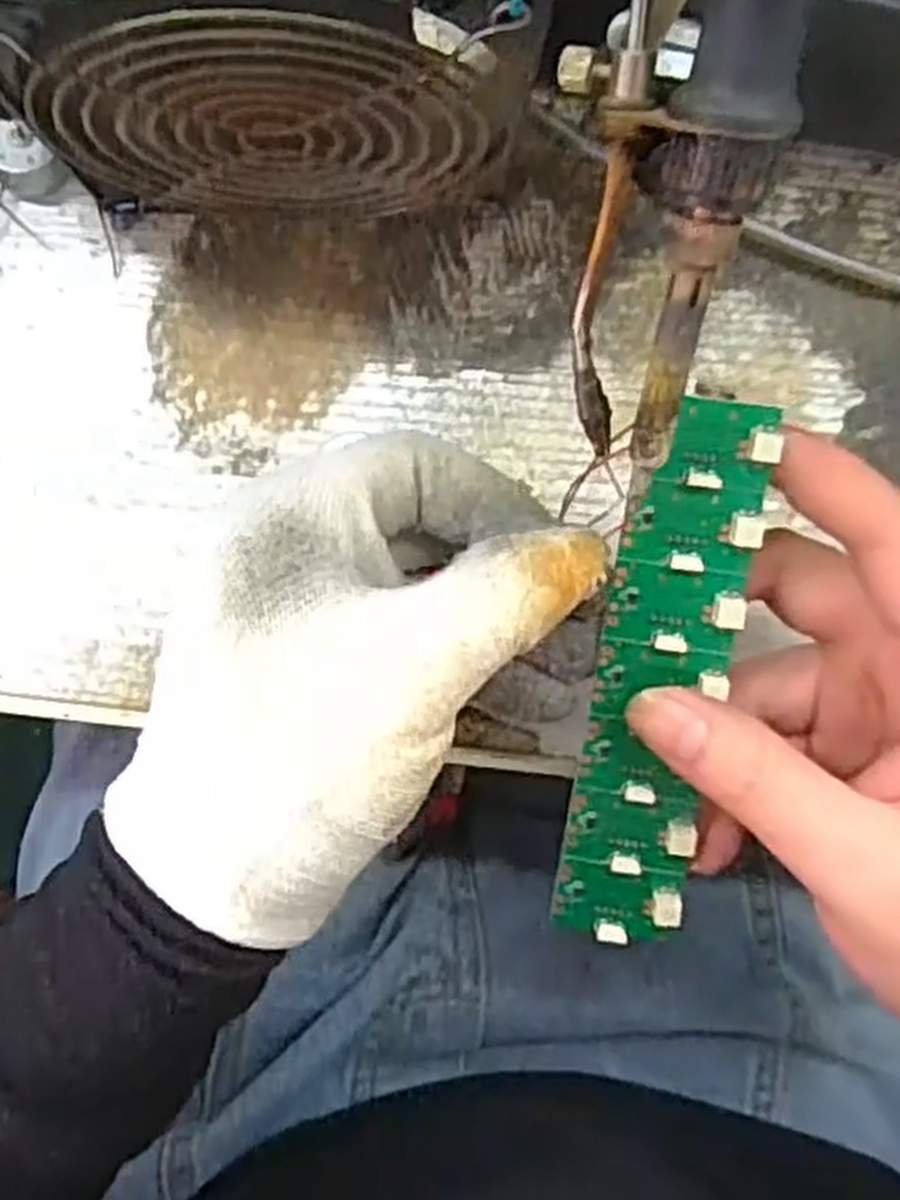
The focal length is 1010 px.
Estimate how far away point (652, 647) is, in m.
0.237
